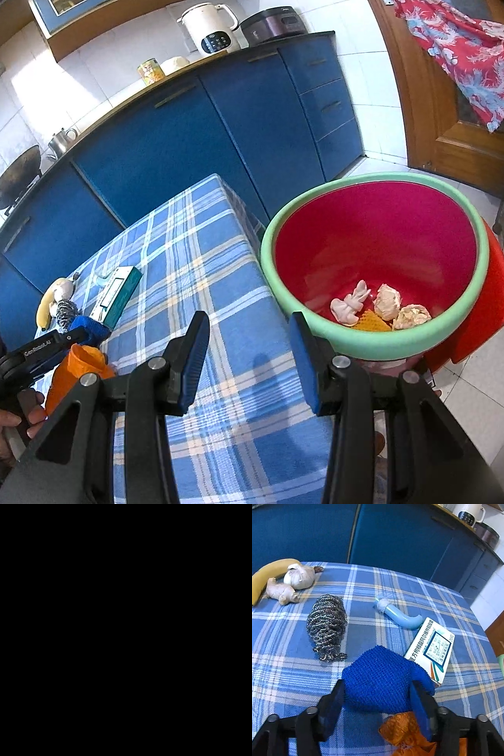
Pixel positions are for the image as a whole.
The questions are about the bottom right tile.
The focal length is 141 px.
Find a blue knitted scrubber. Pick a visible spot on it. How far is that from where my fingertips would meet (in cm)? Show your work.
Where the fingertips would meet: pixel (378, 682), depth ≈ 13.1 cm
Blue knitted scrubber: pixel (382, 682), depth ≈ 10.6 cm
Ahead = object depth - fingertip depth = 10.6 - 13.1 = -2.5 cm
Right of the fingertips ≈ 0.3 cm
Down from the fingertips ≈ -0.7 cm
Straight-line distance = √(ahead² + right² + down²) = √((-2.5)² + 0.3² + (-0.7)²) = 2.6 cm
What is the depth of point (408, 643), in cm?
17.9
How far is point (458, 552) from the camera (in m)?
0.563
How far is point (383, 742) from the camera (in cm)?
10.5
